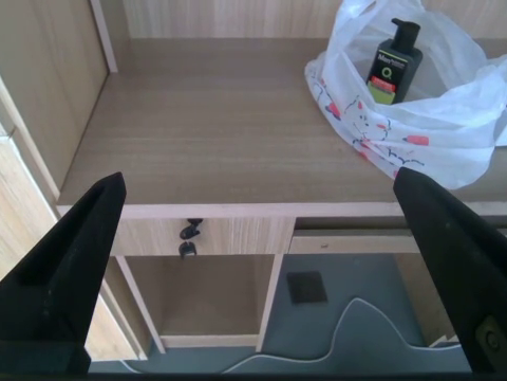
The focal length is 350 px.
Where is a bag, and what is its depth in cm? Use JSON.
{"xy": [437, 116], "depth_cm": 39.1}
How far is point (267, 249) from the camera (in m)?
0.56
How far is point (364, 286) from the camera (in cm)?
113.7
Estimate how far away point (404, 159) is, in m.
0.47
